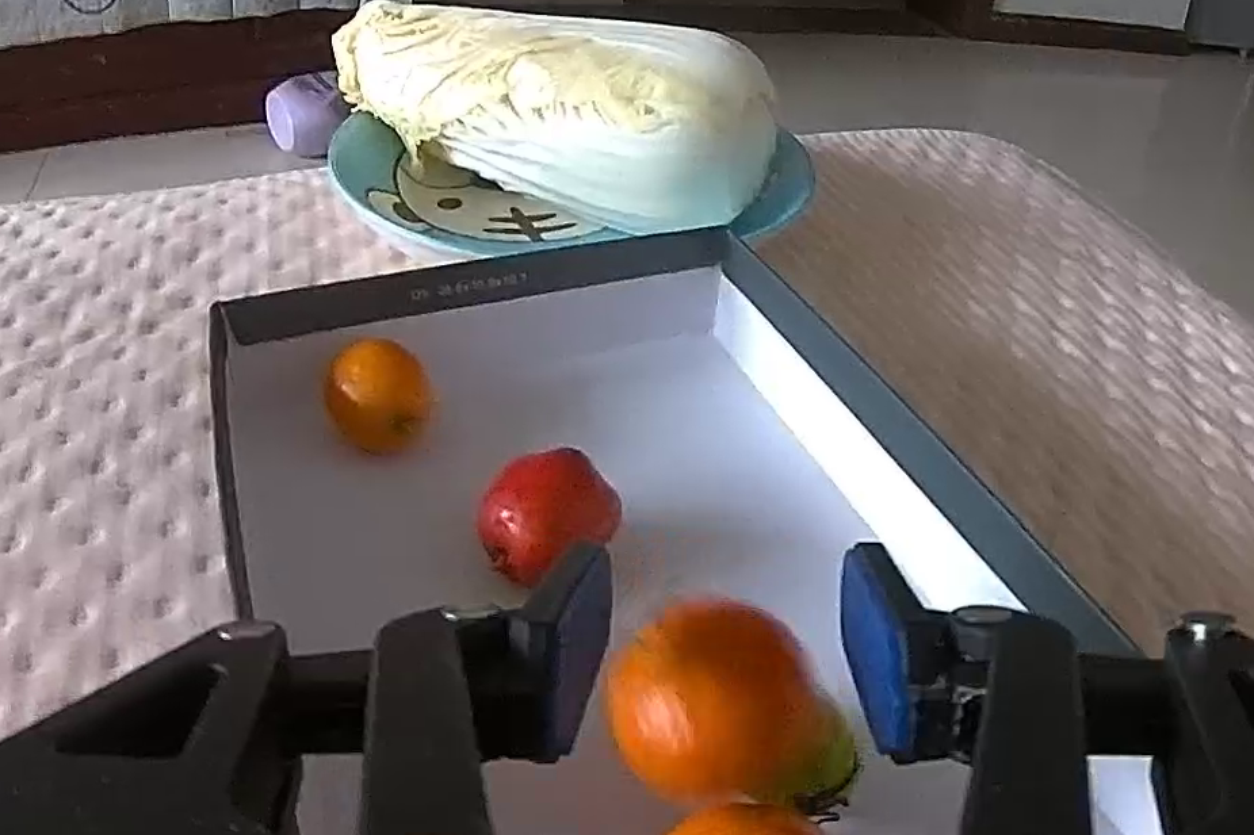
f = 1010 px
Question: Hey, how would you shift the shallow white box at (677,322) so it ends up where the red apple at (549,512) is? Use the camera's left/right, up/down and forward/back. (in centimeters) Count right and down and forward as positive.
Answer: (-2.6, +4.7, -11.7)

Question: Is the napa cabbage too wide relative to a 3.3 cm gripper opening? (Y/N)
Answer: Y

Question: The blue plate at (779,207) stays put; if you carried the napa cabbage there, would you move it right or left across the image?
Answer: right

